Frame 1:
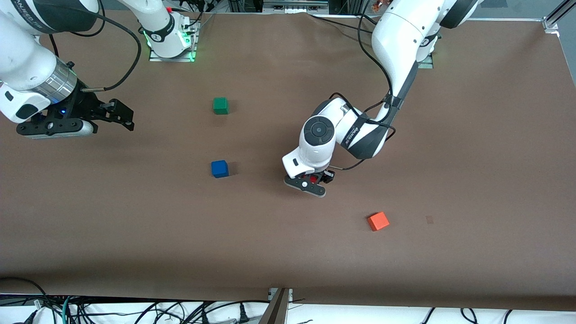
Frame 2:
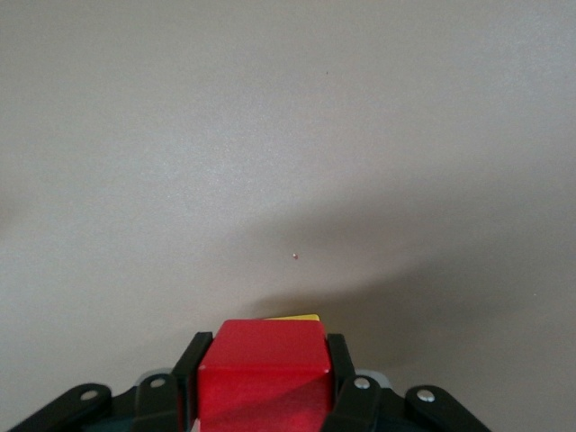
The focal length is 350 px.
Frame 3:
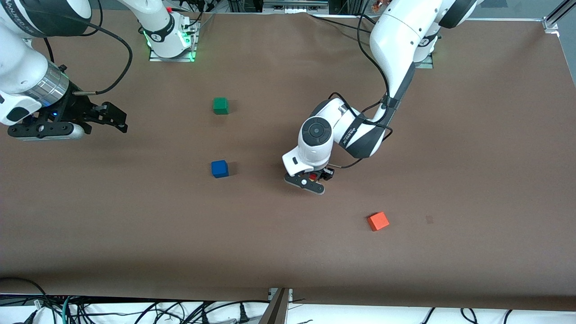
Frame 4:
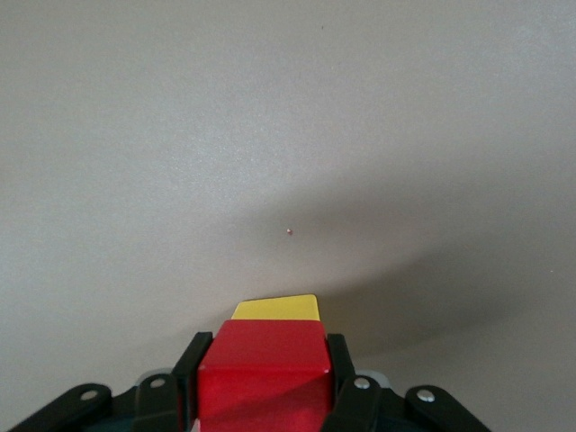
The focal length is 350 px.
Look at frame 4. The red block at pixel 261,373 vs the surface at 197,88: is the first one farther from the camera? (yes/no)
No
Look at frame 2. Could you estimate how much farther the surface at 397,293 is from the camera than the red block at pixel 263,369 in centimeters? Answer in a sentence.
The gap is 11.5 cm.
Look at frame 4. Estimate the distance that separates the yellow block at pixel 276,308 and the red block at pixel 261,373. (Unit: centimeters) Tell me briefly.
Roughly 8.3 cm in a straight line.
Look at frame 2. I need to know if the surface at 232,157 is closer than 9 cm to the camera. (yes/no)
No
